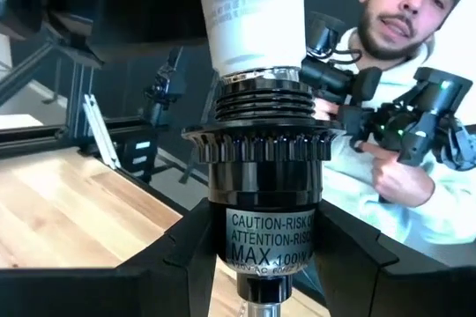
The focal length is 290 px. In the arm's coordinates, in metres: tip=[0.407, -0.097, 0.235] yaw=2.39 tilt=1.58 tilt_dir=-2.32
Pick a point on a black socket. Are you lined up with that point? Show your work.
Black socket: pixel (264, 177)
Spot straight below the gripper: below the image
Error right in the image ≈ -0.009 m
Error up in the image ≈ -0.022 m (as if seen from straight overhead; perspective puts the point's pixel above the landing spot)
Image right, in the arm's axes = (cos(yaw), sin(yaw)) = (cos(2.39), sin(2.39)) = (-0.731, 0.683)
Image up, in the arm's axes = (-sin(yaw), cos(yaw)) = (-0.683, -0.731)
Move = error right × image right + error up × image up = -0.009 × (-0.731, 0.683) + (-0.022) × (-0.683, -0.731) = (0.022, 0.010) m
Target = tip + move = (0.407, -0.097) + (0.022, 0.010) = (0.429, -0.087) m
Length of the move = √(0.022² + 0.010²) = 0.024 m
Lined up (within 0.02 m)? 0.024 ≥ 0.02, so no
